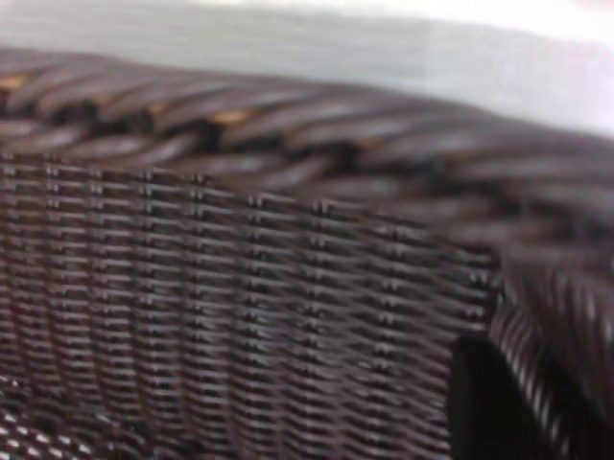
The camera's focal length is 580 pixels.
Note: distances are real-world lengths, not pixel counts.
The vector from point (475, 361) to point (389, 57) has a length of 0.09 m.
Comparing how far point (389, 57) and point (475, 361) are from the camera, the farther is point (389, 57).
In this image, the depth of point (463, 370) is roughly 0.11 m.
